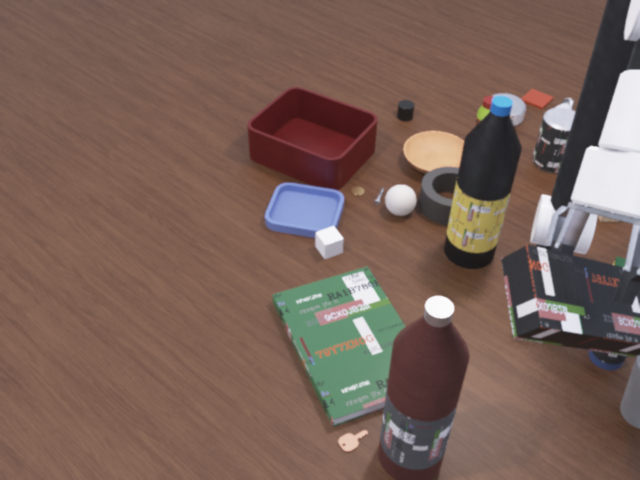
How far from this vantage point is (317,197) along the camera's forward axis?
136.9 centimetres

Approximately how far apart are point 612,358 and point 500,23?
108.6cm

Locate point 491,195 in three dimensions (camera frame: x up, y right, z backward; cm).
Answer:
(6.9, 26.8, -112.8)

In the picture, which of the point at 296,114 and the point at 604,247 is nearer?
the point at 604,247

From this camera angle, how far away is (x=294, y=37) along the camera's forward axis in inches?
71.15

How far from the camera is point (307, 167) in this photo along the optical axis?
4.507 ft

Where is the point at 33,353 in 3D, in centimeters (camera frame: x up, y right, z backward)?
(-17.3, -43.8, -110.5)

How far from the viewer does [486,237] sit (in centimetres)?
119.3

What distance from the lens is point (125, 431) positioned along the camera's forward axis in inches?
39.82

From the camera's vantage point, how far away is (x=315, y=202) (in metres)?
1.358

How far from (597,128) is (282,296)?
1.752ft

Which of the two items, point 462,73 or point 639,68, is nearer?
point 639,68

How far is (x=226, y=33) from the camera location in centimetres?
181.7

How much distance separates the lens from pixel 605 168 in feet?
2.362

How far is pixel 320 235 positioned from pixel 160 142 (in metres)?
0.452

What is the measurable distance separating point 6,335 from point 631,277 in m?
0.908

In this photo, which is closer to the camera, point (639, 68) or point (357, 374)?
point (639, 68)
